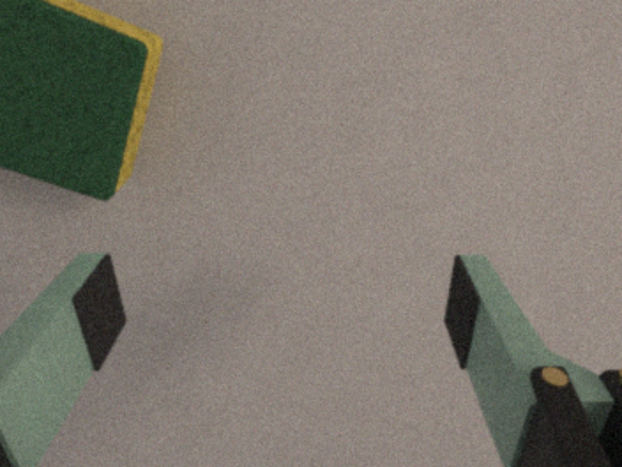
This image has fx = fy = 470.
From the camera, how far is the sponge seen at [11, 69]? The sponge seen at [11, 69] sits about 15.2cm away.
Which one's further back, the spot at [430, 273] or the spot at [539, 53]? Probably the spot at [430, 273].
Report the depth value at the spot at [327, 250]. Close to 21.2cm.
